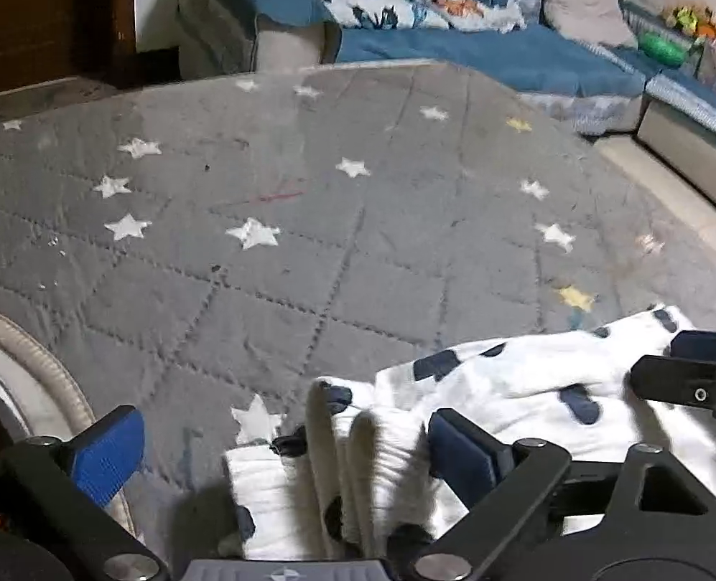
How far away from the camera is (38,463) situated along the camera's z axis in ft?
0.280

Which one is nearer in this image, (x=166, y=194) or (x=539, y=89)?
(x=166, y=194)

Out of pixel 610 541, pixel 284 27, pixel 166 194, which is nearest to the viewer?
pixel 610 541

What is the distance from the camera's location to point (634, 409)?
7.87 inches

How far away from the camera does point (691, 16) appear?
228.5 centimetres

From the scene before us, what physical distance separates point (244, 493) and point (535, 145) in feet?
1.275

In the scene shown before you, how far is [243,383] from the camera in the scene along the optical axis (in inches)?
8.61

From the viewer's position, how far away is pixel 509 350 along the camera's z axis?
0.195m

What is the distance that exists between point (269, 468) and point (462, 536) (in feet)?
0.341

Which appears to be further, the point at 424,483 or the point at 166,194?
the point at 166,194

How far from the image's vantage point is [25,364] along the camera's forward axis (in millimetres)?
203

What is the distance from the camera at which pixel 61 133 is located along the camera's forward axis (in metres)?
0.343

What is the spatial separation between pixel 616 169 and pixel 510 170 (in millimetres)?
128

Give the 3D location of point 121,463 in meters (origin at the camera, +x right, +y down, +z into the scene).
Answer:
(-0.055, 0.042, 0.114)

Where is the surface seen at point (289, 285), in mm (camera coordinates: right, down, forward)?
(-34, -2, 265)

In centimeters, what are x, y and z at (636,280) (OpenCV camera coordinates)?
(18.5, -0.7, 32.1)

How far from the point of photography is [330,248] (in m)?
0.291

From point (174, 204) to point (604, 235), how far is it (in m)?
0.288

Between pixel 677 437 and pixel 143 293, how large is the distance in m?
0.254

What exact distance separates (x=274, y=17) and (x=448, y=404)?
1.217 meters

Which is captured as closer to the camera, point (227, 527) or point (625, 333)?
point (227, 527)

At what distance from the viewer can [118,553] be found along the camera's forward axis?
0.060 m

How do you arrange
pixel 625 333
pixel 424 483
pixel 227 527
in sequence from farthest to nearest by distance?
pixel 625 333 > pixel 227 527 > pixel 424 483
